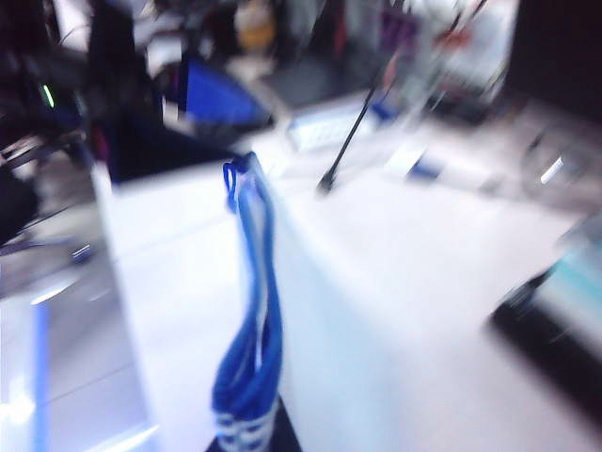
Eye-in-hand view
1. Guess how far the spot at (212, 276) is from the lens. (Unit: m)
roughly 0.525 m
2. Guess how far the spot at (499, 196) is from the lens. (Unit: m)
roughly 0.577 m
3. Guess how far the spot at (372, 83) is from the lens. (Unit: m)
roughly 0.878 m
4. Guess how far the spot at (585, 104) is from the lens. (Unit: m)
roughly 0.347 m
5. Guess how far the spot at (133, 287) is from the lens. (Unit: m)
roughly 0.527 m
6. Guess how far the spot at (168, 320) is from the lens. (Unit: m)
roughly 0.482 m
